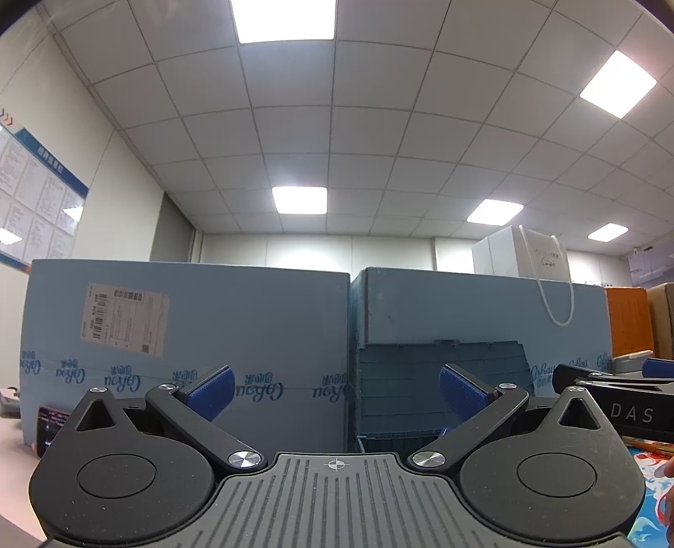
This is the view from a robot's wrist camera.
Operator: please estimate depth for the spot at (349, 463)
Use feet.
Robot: Approximately 0.2 feet
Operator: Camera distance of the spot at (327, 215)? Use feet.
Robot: Approximately 12.7 feet
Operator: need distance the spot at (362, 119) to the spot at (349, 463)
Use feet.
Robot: Approximately 8.3 feet
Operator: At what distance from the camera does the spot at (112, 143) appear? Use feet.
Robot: Approximately 6.6 feet
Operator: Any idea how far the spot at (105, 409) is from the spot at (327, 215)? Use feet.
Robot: Approximately 12.9 feet
